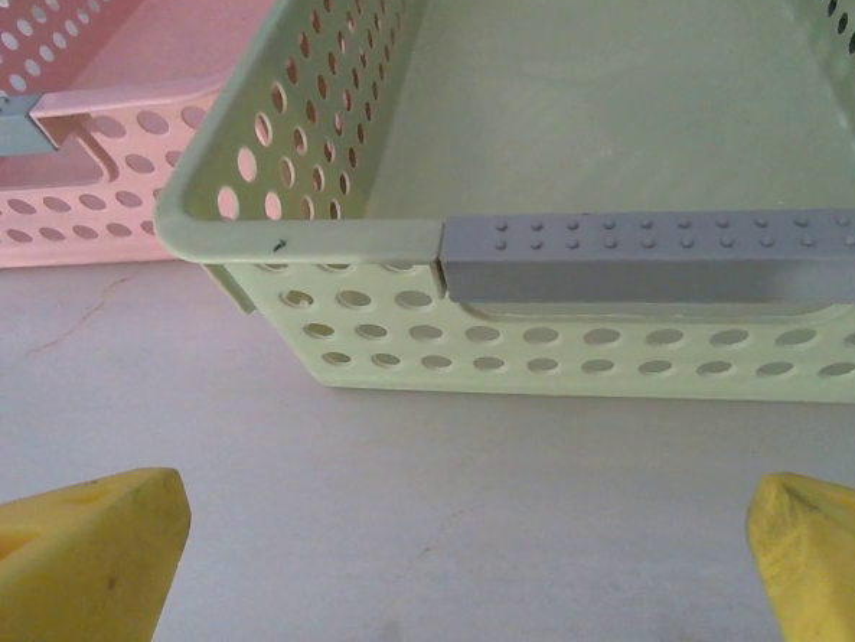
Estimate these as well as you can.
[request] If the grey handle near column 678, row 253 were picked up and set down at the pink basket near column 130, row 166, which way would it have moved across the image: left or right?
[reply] left
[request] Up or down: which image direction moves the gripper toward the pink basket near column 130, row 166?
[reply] up
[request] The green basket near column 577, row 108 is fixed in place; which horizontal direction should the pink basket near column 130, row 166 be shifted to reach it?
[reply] right
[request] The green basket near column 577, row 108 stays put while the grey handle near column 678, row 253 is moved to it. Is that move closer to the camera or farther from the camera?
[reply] farther
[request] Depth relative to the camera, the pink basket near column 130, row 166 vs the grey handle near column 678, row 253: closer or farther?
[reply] farther
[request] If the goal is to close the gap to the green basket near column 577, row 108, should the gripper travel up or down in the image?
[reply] up
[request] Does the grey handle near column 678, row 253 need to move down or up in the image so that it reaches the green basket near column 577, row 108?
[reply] up
